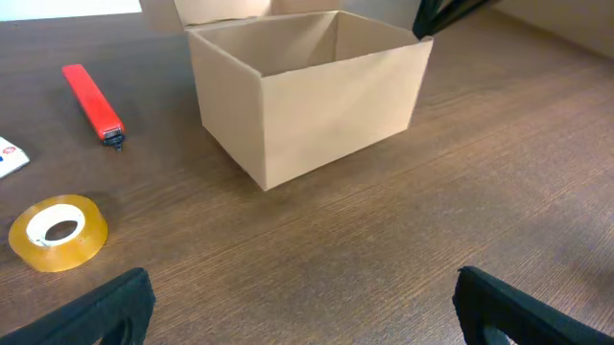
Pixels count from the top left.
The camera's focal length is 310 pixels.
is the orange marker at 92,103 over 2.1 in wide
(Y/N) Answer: N.
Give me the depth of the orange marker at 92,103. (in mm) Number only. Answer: 292
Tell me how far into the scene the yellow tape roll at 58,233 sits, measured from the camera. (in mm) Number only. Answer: 235
